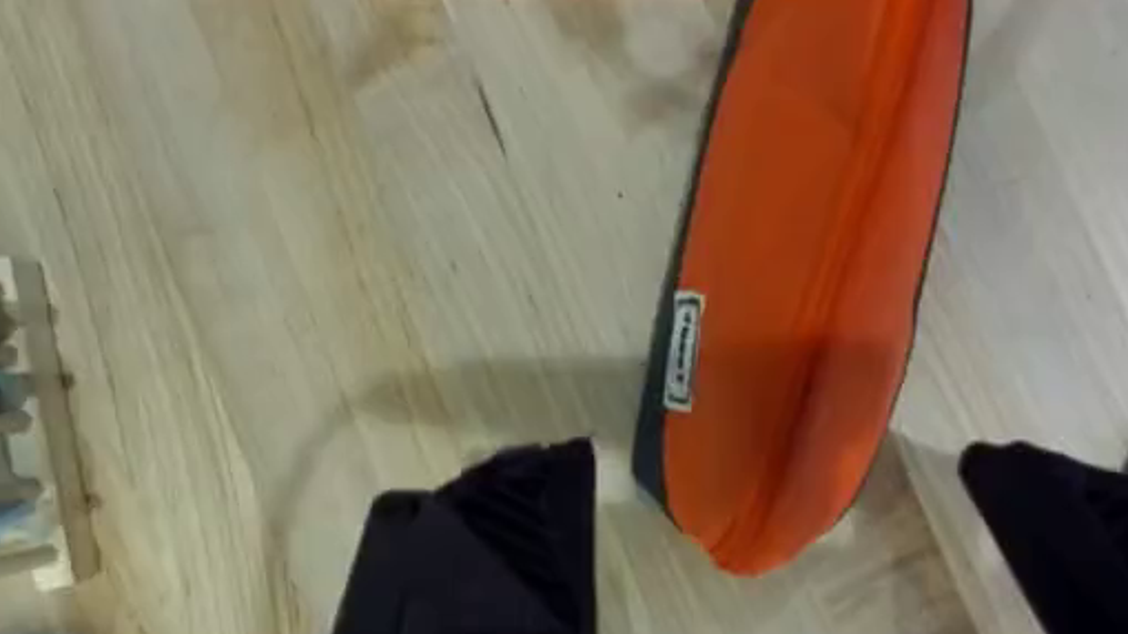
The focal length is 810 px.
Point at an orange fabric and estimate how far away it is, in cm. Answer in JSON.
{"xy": [836, 107], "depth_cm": 20.3}
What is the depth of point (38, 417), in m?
0.301
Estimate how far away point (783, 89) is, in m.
0.226
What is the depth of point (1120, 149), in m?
0.287
